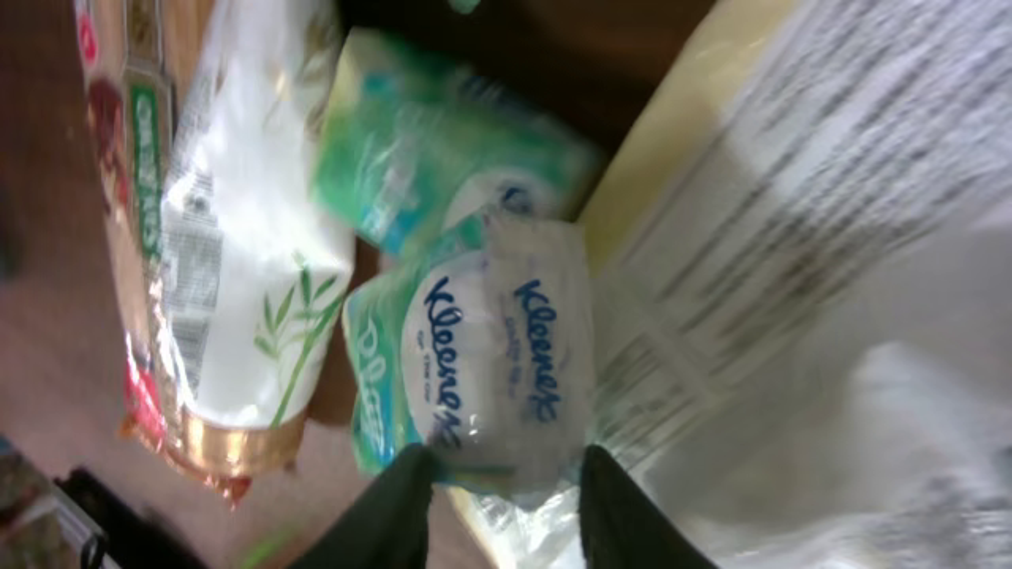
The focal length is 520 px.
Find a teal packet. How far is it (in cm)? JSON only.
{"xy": [437, 149], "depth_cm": 12.6}
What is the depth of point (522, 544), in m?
0.130
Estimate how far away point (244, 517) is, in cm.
30.2
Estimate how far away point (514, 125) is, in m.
0.124
